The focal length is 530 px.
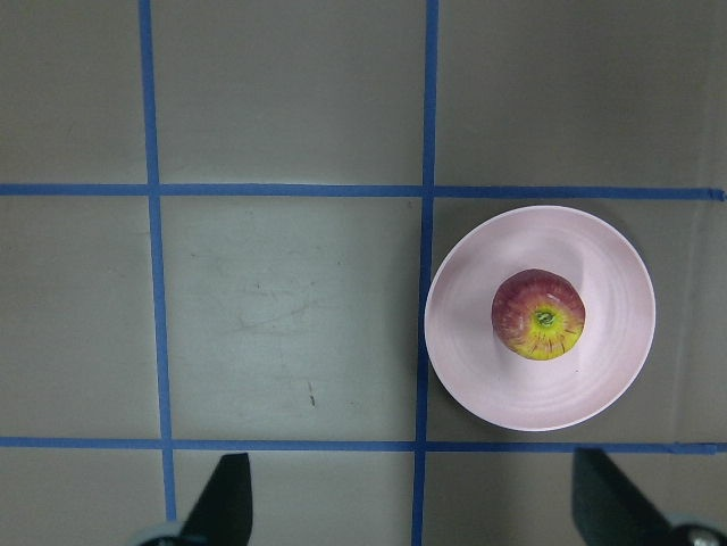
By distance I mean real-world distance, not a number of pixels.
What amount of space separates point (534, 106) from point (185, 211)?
1.038 ft

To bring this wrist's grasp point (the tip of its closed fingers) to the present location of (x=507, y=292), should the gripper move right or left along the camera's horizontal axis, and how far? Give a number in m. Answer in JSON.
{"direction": "right", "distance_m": 0.100}

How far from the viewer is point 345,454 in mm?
502

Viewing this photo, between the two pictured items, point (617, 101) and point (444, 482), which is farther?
point (444, 482)

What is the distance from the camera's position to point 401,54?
0.443 m

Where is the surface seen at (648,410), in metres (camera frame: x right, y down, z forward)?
(0.263, 0.130, 0.494)

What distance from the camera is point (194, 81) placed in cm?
44.7

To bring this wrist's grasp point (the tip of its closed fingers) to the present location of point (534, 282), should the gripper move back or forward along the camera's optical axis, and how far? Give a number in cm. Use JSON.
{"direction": "forward", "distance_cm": 25.2}

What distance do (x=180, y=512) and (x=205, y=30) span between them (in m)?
0.445

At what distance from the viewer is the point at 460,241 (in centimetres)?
43.8

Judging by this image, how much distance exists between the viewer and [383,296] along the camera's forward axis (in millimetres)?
477

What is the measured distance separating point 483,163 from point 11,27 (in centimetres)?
41.6

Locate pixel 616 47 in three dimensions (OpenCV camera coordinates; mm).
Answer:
(209, -189, 442)

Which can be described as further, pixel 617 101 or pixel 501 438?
pixel 501 438

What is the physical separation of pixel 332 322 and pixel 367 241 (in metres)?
0.081

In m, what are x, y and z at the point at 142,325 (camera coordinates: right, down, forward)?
(-0.207, 0.049, 0.481)

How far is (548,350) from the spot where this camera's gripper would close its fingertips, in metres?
0.280

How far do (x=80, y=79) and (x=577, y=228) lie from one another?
444 mm

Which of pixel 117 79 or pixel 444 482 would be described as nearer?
pixel 117 79

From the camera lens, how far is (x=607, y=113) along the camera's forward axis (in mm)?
451

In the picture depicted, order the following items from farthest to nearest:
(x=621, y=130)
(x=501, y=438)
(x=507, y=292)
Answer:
(x=501, y=438) → (x=621, y=130) → (x=507, y=292)

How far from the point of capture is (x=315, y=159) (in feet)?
1.501

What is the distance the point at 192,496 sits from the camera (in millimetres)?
509

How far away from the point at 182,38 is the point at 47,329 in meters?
0.288

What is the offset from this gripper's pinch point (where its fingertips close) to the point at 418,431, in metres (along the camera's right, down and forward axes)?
(0.036, 0.093, 0.337)

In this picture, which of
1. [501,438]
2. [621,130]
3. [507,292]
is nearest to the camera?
[507,292]

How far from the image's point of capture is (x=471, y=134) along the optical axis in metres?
0.454
